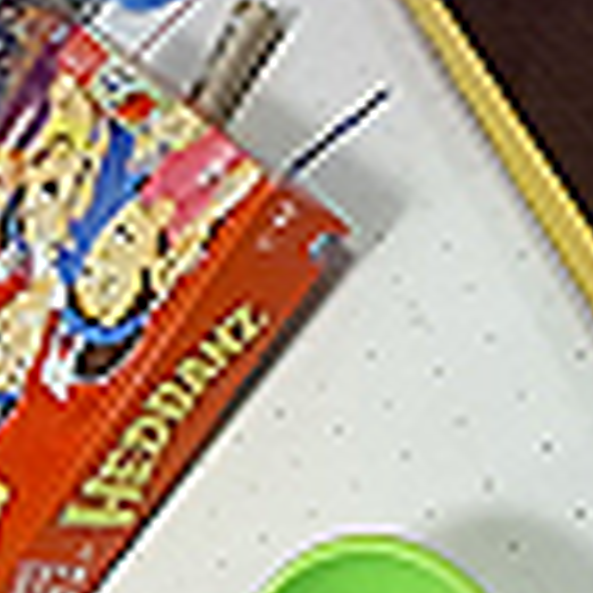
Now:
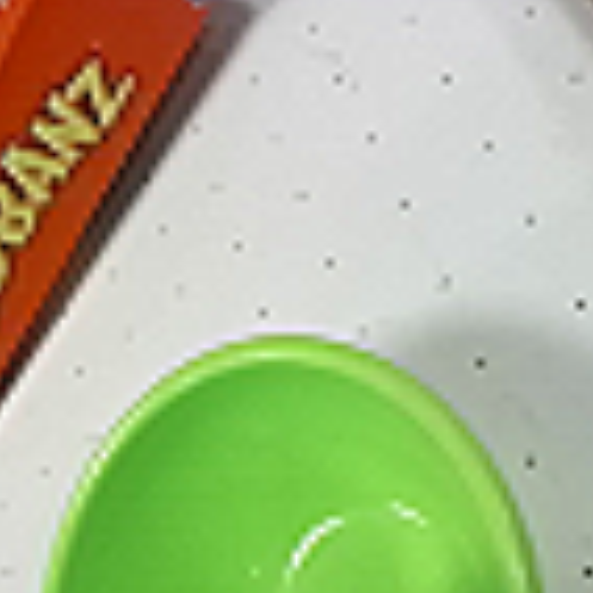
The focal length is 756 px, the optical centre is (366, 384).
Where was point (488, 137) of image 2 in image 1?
[520, 386]
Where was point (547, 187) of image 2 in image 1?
[558, 428]
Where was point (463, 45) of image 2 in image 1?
[504, 315]
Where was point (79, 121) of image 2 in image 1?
[230, 339]
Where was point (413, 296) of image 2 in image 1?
[465, 490]
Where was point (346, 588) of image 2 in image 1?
out of view
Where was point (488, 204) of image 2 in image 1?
[519, 433]
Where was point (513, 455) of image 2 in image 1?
out of view
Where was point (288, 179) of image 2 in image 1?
[377, 388]
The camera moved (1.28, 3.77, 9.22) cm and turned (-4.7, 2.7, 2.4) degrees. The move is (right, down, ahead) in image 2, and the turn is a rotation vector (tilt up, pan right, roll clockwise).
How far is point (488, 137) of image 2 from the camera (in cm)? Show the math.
Match in image 1: (520, 386)
Lens distortion: small
With the camera's turn undone = (520, 386) rotated by (4.7, -2.7, -2.4) degrees = (482, 318)
Parallax in y = 318 − 137 = 181 px
Pixels from centre = 318 − 384 = -66 px
Depth = (focal length × move down − pixels from centre × move ahead) ÷ parallax = (756 × 3.77 − (-66) × 9.22) ÷ 181 = (2850.12 − (-608.52)) ÷ 181 = 3458.64 ÷ 181 = 19.1 cm
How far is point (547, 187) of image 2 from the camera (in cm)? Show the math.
Match in image 1: (558, 428)
Lens distortion: small
With the camera's turn undone = (558, 428) rotated by (4.7, -2.7, -2.4) degrees = (521, 359)
Parallax in y = 359 − 187 = 172 px
Pixels from centre = 359 − 384 = -25 px
Depth = (focal length × move down − pixels from centre × move ahead) ÷ parallax = (756 × 3.77 − (-25) × 9.22) ÷ 172 = (2850.12 − (-230.5)) ÷ 172 = 3080.62 ÷ 172 = 17.9 cm
